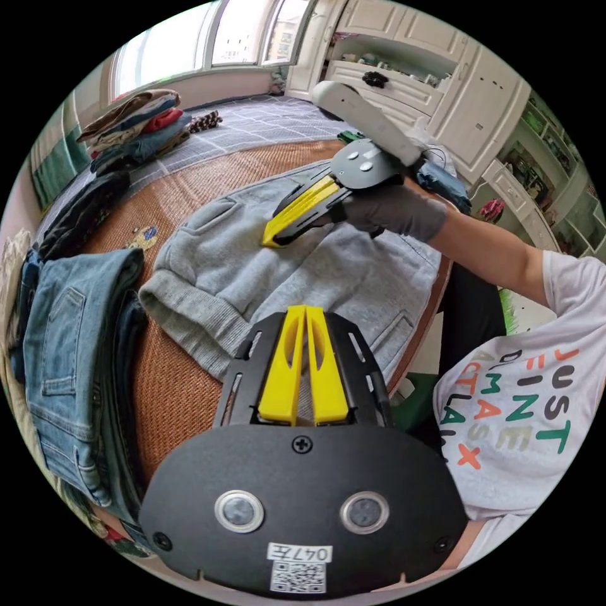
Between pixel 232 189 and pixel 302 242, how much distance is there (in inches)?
12.25

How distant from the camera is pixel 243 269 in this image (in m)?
0.273

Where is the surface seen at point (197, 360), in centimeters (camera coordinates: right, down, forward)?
(-15.5, 7.6, 22.2)

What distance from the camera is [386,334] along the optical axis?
0.277 meters

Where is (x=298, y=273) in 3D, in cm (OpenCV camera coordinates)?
(-1.0, -5.7, 28.5)

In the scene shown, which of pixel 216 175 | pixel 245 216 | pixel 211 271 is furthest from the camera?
pixel 216 175

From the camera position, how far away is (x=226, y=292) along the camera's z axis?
0.809 feet

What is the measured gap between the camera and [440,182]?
69.6 cm

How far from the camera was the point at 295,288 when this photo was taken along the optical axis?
0.268 metres

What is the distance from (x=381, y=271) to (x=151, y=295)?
1.367 ft

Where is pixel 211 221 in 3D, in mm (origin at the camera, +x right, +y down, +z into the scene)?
(-176, -162, 282)

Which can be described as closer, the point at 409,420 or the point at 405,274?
the point at 405,274

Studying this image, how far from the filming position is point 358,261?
325 mm

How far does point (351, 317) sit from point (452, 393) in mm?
450

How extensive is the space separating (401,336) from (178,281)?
0.384 metres

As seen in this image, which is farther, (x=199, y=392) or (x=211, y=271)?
(x=211, y=271)

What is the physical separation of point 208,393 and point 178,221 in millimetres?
383

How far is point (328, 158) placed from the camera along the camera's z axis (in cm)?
62.7

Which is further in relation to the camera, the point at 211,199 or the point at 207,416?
the point at 211,199

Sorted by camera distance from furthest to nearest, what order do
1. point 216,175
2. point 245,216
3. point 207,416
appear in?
1. point 216,175
2. point 245,216
3. point 207,416

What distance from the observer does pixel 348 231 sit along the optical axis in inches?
13.92

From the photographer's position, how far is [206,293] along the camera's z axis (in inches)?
9.49

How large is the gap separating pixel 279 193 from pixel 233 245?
238 millimetres
